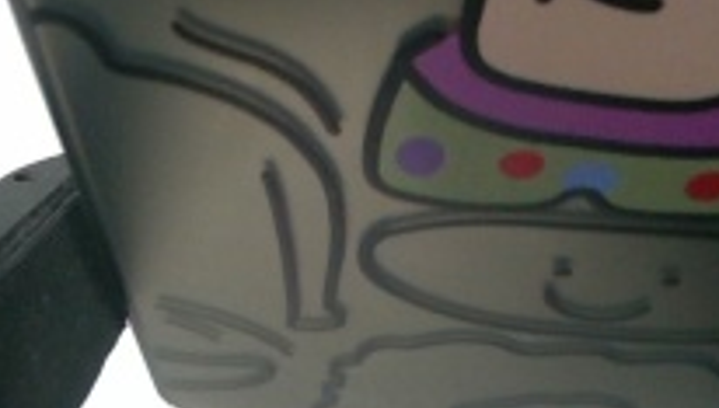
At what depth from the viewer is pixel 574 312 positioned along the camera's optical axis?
0.233 feet

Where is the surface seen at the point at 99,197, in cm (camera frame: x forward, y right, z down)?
(6.7, -2.2, -0.1)

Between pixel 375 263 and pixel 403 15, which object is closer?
pixel 403 15

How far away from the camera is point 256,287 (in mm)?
74

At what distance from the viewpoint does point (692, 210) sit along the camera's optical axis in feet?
0.199

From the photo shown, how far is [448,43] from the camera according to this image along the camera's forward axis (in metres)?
0.049

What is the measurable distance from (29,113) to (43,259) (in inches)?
3.87

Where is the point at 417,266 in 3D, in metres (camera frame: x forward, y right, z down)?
(0.068, 0.005, 0.005)

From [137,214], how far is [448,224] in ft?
0.089

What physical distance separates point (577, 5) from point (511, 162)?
1.5 centimetres

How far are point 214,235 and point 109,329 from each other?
0.027 meters

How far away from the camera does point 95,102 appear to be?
0.189 ft

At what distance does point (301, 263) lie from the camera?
0.070 meters

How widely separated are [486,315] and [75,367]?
0.043 meters

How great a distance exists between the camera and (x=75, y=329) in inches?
3.15

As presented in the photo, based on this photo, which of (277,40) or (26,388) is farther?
(26,388)

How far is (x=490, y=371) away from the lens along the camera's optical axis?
81mm

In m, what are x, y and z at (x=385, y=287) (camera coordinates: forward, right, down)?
(0.071, 0.002, 0.008)

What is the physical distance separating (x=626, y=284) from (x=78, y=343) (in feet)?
0.181

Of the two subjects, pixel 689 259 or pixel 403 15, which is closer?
pixel 403 15

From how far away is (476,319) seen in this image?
7.4 centimetres
